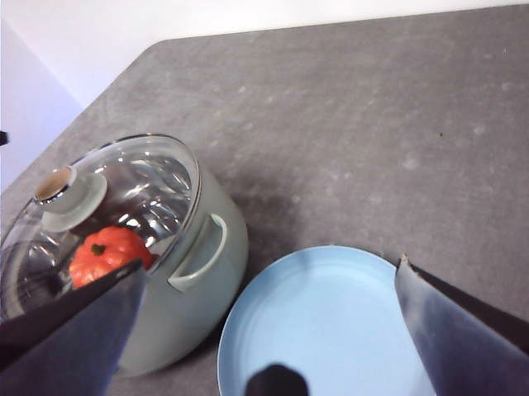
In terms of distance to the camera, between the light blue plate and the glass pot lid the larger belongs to the glass pot lid.
